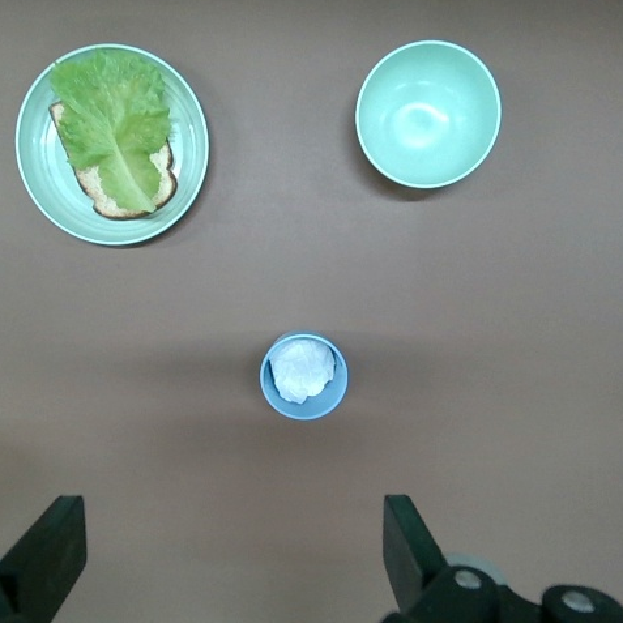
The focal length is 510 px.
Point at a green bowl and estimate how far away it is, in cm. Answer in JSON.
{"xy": [427, 101], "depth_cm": 50.9}
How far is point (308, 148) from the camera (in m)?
0.53
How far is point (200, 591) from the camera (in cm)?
59.8
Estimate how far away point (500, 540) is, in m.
0.58
